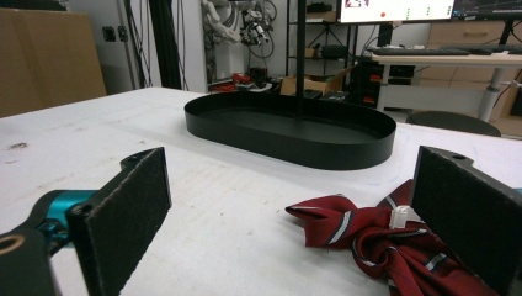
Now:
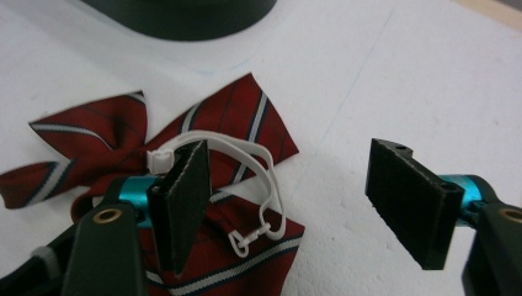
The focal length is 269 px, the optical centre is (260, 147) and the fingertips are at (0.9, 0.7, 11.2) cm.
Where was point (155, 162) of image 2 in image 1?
[398, 217]
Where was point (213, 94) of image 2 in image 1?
[394, 190]
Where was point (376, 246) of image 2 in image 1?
out of view
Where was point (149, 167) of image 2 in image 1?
[390, 223]
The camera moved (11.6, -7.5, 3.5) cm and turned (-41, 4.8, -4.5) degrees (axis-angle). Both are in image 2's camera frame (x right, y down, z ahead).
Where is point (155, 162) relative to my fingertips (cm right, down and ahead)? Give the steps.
Match in image 1: (398, 217)
Lens distortion: small
With the camera's turn undone = (398, 217) rotated by (41, -4.8, 4.5) degrees = (380, 26)
Disparity in x = 380 − 155 = 225 px
Pixels from centre = 380 − 260 = 120 px
Depth = (focal length × move right − pixels from centre × move ahead) ÷ disparity = (269 × 11.6 − 120 × 3.5) ÷ 225 = (3120.4 − 420) ÷ 225 = 2700.4 ÷ 225 = 12.0 cm
Right of the camera = (x − centre x) × depth ÷ focal length = (155 − 260) × 12.0 ÷ 269 = -4.7 cm
Down from the camera = (y − centre y) × depth ÷ focal length = (162 − 147) × 12.0 ÷ 269 = 0.7 cm
Offset = (right, down, depth) − fingertips = (-4.7, 0.7, 12.0) − (0.9, 0.7, 11.2) = (-5.6, 0.0, 0.8) cm
Is that point where the fingertips would close? no
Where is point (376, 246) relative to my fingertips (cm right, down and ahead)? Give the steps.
Match in image 1: out of view, so can't triangulate
Estimated depth ≈ 14.3 cm
Right of the camera = (x − centre x) × depth ÷ focal length = (376 − 260) × 14.3 ÷ 269 = 6.2 cm
Down from the camera = (y − centre y) × depth ÷ focal length = (246 − 147) × 14.3 ÷ 269 = 5.3 cm
Offset = (right, down, depth) − fingertips = (6.2, 5.3, 14.3) − (0.9, 0.7, 11.2) = (5.3, 4.6, 3.1) cm
Is that point where the fingertips would close? no
